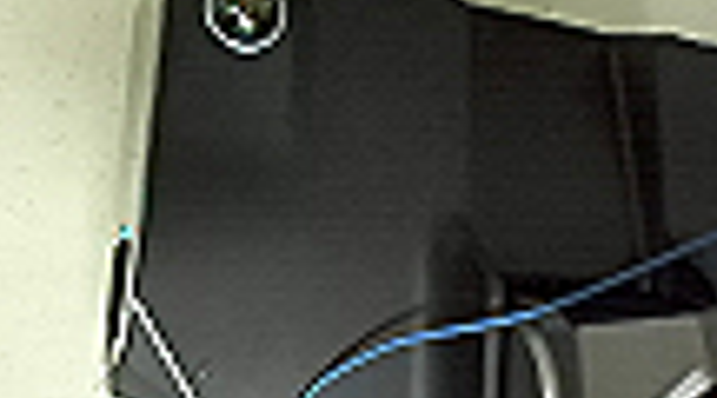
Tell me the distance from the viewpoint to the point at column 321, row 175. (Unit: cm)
42.5 centimeters
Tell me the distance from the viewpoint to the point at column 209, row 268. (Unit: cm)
40.3 centimeters
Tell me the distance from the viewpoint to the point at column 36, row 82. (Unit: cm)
66.2 centimeters
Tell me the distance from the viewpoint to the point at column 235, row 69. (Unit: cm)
41.9 centimeters
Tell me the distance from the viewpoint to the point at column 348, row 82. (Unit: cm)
43.7 centimeters
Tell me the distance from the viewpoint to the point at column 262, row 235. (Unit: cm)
41.2 centimeters
